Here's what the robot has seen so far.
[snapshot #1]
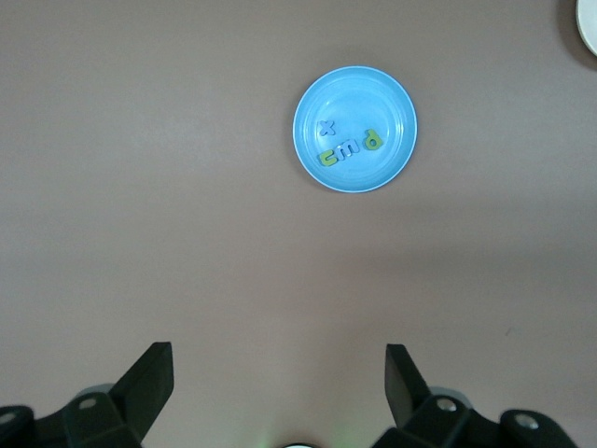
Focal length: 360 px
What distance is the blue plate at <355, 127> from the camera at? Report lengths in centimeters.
60.3 cm.
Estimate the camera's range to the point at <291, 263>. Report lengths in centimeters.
65.2 cm.
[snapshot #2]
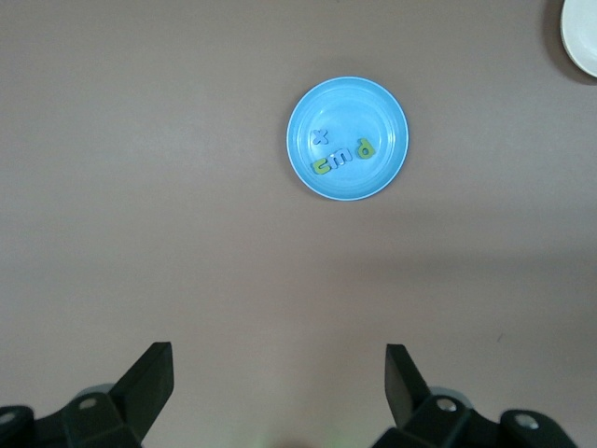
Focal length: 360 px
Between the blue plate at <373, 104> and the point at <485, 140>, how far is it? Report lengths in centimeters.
20.3 cm.
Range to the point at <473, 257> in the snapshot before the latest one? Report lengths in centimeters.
63.8 cm.
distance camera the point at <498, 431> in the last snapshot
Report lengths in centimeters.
9.8 cm.
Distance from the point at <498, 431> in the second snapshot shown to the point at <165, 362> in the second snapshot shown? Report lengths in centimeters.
11.7 cm.
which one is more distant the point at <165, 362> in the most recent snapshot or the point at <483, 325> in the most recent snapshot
The point at <483, 325> in the most recent snapshot.
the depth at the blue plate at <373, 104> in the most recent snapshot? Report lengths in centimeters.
59.9 cm.
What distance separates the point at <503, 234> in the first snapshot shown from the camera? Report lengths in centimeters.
63.0 cm.
